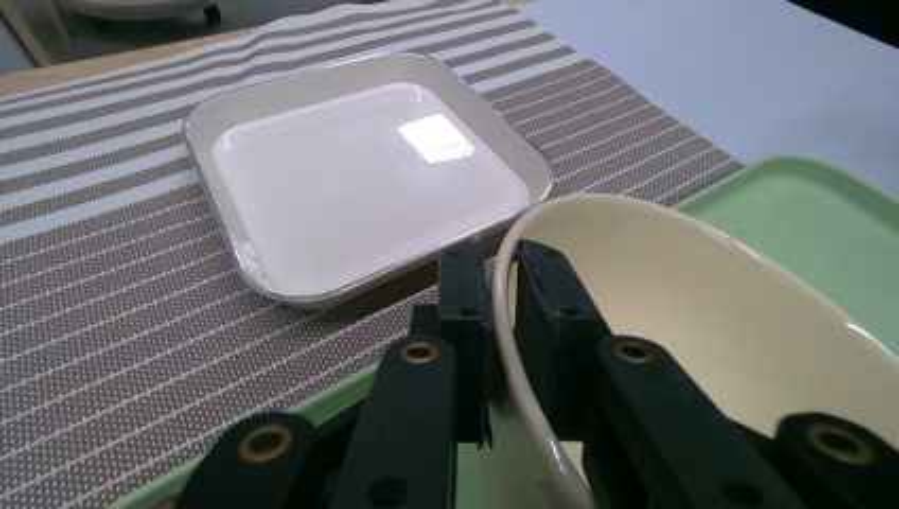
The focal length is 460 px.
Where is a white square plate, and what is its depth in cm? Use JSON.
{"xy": [361, 170], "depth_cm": 24.1}
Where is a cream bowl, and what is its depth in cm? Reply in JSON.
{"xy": [700, 340], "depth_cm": 14.5}
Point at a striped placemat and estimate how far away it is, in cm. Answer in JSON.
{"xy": [117, 266], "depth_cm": 19.5}
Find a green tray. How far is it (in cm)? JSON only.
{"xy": [817, 202], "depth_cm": 24.8}
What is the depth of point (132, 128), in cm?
25.3
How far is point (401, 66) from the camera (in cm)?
28.9
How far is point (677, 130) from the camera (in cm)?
28.7
